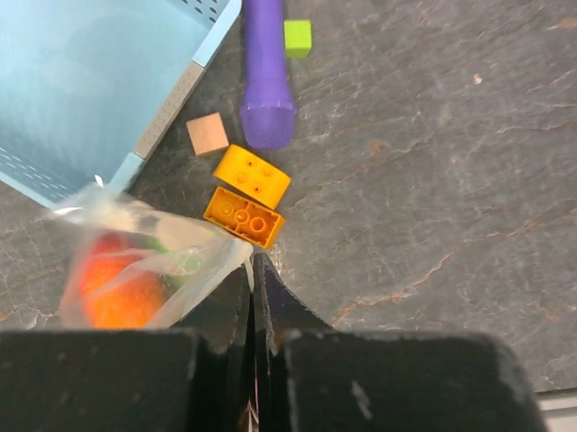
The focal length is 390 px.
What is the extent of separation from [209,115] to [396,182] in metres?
0.191

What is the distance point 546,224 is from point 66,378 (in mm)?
482

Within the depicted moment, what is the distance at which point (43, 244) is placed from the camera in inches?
13.27

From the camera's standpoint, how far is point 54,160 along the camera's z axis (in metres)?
0.335

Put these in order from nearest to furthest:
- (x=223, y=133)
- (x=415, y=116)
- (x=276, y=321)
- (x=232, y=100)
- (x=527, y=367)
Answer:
1. (x=276, y=321)
2. (x=223, y=133)
3. (x=232, y=100)
4. (x=415, y=116)
5. (x=527, y=367)

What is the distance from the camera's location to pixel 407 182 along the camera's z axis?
1.295 feet

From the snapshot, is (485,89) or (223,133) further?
(485,89)

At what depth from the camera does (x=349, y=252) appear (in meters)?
0.386

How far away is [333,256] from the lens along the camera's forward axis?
0.383 m

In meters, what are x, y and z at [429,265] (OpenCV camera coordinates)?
(0.139, 0.050, 0.400)

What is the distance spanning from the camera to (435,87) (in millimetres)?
398

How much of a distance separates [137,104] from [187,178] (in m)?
0.081

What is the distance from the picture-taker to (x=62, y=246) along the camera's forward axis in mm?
340

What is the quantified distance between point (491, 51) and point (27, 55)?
0.444 meters

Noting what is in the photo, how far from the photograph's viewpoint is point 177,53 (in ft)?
1.151

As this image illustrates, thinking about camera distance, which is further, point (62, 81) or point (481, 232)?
point (481, 232)

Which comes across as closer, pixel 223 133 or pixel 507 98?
pixel 223 133

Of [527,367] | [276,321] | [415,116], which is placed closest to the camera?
[276,321]

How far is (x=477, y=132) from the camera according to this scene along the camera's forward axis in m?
0.406

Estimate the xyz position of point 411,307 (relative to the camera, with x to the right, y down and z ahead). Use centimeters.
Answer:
(12.1, 9.1, 39.8)

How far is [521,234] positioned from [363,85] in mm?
223

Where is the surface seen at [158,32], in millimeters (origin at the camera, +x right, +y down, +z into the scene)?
(-119, -168, 347)

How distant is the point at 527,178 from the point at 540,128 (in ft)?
0.172
